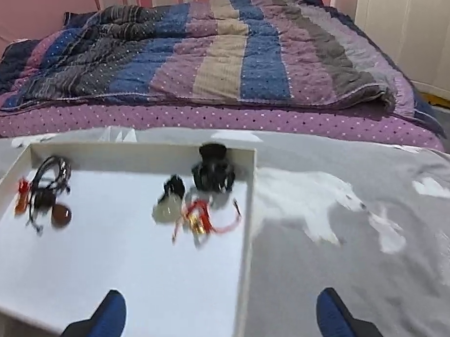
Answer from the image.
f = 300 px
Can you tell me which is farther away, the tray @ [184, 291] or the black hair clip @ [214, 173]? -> the black hair clip
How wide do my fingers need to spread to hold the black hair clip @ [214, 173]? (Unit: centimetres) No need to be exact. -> 5 centimetres
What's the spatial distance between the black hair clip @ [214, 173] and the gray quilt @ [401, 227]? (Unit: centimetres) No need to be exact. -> 23 centimetres
